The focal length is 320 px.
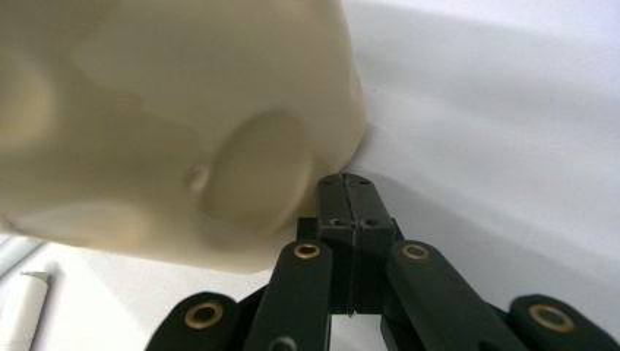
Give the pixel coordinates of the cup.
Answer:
[183, 110]

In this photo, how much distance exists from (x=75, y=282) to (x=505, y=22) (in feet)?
0.694

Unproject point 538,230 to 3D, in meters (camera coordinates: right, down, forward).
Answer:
(0.068, 0.016, 0.094)

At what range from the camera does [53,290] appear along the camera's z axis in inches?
5.71

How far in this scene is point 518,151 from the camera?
10.3 cm

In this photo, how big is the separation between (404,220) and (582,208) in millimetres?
51

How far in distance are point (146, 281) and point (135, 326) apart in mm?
17

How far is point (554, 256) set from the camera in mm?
91

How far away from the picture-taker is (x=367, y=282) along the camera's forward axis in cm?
7.3

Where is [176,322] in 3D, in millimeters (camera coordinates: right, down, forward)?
(-23, 25, 54)

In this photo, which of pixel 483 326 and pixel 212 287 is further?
pixel 212 287

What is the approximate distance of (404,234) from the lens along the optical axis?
0.347 feet

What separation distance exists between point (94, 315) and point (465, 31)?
19.2 cm

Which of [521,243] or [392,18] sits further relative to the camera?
[392,18]

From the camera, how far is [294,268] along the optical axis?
0.206 feet

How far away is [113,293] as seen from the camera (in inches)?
5.26

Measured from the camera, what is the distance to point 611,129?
0.098m

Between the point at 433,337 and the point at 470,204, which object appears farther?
the point at 470,204
